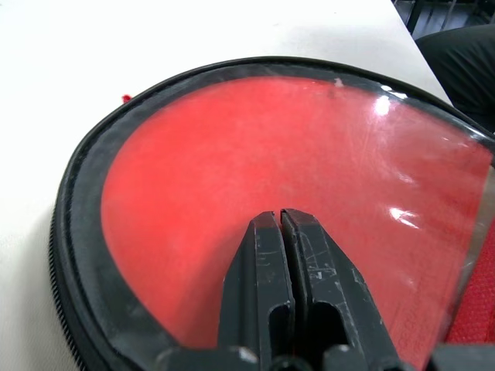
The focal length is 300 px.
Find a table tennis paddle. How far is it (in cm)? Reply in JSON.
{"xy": [254, 178], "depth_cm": 12.5}
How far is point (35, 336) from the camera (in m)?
0.093
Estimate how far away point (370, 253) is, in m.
0.106
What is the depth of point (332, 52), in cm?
24.7
